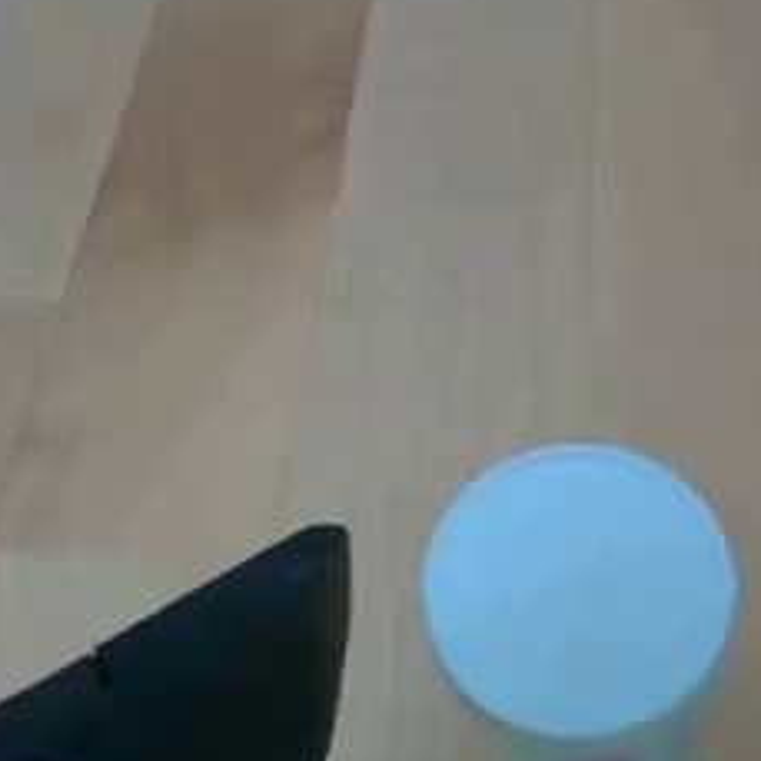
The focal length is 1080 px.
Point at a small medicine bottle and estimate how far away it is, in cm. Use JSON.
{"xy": [583, 599], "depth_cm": 8.9}
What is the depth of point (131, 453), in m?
0.174
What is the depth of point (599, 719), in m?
0.085
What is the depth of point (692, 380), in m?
0.171
